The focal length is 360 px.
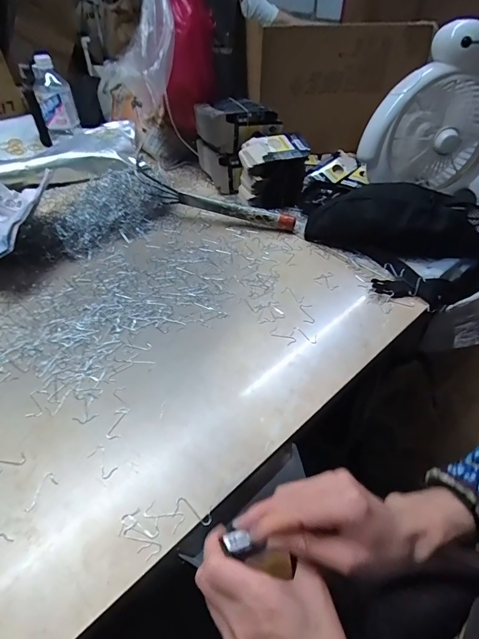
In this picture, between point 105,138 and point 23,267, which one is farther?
point 105,138

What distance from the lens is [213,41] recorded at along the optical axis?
2.205 feet

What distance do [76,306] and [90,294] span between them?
0.028 metres

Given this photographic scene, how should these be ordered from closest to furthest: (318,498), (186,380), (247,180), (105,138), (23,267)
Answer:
(318,498) < (186,380) < (23,267) < (247,180) < (105,138)

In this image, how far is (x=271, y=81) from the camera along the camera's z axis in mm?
806

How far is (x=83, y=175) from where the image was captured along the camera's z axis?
0.757 m

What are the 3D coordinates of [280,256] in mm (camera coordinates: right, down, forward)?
(68, -105, 593)

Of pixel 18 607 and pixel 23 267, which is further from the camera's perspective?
pixel 23 267

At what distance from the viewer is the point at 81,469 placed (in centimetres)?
35.0

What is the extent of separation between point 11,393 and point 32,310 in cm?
13.6

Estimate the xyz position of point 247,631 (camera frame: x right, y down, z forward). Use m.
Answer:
(0.005, 0.208, 0.239)

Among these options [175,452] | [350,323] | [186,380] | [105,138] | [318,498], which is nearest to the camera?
[318,498]

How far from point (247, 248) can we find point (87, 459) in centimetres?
39.5

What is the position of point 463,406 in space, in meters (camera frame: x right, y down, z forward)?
(0.435, 0.169, 0.694)

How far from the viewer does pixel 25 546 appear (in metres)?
0.303

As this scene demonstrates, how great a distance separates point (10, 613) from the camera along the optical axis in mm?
276

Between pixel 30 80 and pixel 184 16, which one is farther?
pixel 30 80

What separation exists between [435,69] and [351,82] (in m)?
0.207

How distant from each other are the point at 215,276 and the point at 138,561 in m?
0.374

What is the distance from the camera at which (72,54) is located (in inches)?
87.10

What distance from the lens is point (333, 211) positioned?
57.4 centimetres

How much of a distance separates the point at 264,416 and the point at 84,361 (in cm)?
23.0

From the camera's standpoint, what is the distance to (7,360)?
44.1cm
